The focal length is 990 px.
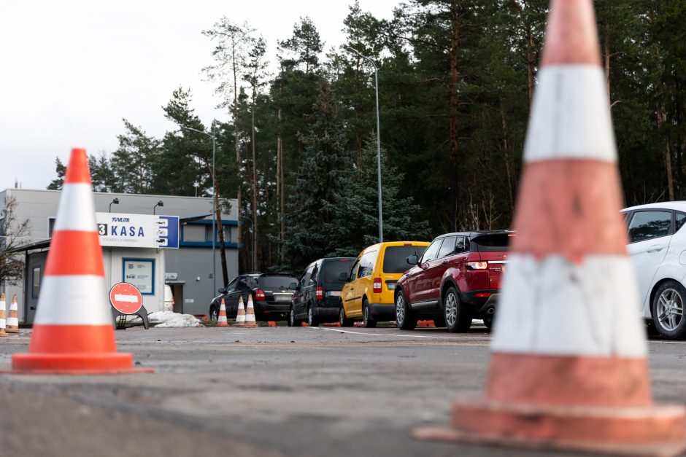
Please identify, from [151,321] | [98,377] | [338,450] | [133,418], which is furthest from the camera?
[151,321]

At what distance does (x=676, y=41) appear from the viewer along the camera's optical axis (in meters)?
52.5

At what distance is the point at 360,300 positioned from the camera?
22875 mm

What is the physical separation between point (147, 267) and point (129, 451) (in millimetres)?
32513

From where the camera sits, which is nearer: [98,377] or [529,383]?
[529,383]

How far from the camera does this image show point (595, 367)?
11.8 feet

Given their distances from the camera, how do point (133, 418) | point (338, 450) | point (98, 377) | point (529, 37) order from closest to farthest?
point (338, 450) → point (133, 418) → point (98, 377) → point (529, 37)

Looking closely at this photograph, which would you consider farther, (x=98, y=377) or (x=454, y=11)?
(x=454, y=11)

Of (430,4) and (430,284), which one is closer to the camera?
(430,284)

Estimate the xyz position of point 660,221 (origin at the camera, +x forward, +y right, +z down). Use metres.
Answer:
(13.46, 4.31, -0.09)

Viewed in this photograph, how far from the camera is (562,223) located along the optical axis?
149 inches

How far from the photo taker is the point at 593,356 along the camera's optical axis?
3613mm

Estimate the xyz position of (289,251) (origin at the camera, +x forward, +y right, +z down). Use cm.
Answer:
(5688, -308, 134)

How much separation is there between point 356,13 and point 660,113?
25457 mm

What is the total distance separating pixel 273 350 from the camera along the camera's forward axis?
10.3 m

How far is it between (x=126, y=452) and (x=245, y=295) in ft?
100

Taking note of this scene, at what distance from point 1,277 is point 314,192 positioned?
58.4ft

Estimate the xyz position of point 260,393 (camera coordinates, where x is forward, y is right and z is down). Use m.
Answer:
(5.12, -0.42, 0.85)

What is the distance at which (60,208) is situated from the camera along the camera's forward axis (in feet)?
22.0

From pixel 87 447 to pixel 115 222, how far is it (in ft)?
102

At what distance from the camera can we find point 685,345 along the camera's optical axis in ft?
39.0

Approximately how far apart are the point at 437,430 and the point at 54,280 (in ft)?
12.1

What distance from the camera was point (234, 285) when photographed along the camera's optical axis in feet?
116
